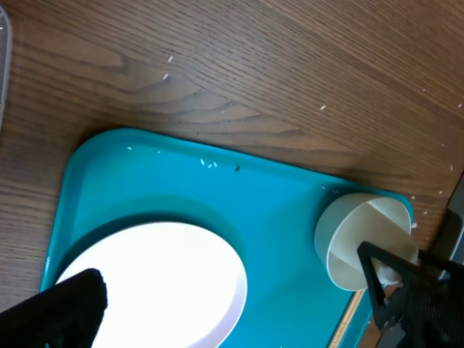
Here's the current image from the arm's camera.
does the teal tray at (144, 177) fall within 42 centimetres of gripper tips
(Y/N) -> Y
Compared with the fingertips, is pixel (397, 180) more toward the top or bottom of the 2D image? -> top
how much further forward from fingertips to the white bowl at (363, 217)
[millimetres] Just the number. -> 209
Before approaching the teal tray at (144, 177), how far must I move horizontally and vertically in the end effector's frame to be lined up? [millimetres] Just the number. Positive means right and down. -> -99, +52
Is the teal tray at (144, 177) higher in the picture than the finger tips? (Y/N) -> Y
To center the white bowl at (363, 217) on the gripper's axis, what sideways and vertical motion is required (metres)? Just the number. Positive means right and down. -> +0.114, +0.116
